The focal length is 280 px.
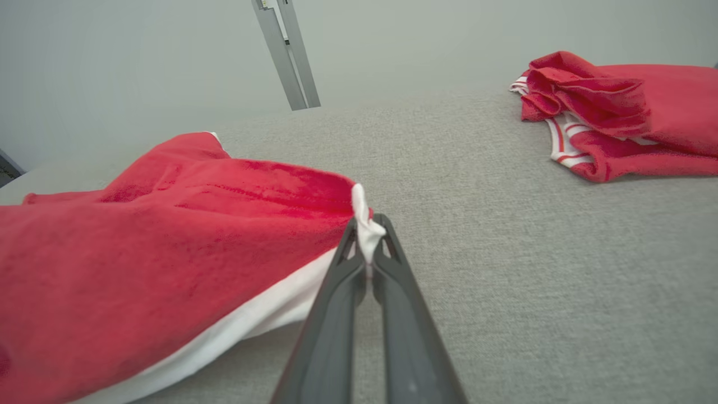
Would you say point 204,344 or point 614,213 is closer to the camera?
point 204,344

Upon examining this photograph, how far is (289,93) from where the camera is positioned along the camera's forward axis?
26.56 inches

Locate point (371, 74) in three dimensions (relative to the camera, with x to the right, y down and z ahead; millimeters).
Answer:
(31, -289, 632)

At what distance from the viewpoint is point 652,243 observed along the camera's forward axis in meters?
0.15

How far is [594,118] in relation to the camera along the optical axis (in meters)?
0.19

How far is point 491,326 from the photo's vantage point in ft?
0.44

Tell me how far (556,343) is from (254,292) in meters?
0.14

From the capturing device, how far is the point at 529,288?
0.14m

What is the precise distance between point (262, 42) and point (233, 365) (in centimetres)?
64.4

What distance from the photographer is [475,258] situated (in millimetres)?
159

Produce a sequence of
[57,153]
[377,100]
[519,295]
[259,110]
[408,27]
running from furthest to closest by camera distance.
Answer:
[57,153]
[259,110]
[408,27]
[377,100]
[519,295]

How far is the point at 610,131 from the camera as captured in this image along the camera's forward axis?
0.582 ft

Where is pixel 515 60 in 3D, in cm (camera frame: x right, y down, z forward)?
(34.3, -30.5, 59.1)

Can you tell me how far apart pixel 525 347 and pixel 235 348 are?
0.15m

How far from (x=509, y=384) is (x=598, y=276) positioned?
2.96 inches

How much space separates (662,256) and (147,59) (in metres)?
0.89

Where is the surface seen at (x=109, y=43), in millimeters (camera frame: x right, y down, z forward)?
(-569, -361, 607)

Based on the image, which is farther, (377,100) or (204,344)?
(377,100)

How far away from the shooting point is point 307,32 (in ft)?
1.91

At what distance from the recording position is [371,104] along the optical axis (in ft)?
1.16

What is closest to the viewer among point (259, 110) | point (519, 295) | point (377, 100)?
point (519, 295)

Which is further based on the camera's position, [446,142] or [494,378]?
[446,142]

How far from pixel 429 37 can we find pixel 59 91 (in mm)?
937
